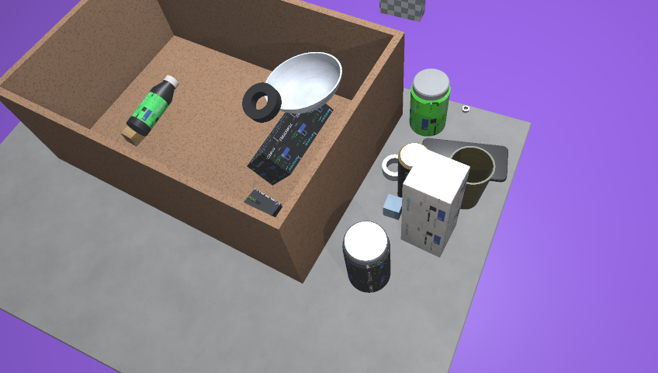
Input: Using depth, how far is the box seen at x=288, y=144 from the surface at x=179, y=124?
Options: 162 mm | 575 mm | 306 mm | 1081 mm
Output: 306 mm
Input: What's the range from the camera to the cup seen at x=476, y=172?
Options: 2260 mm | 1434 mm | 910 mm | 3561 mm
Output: 910 mm
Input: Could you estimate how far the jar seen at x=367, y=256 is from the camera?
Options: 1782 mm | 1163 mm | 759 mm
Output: 759 mm
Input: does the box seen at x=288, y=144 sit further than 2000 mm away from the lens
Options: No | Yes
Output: No
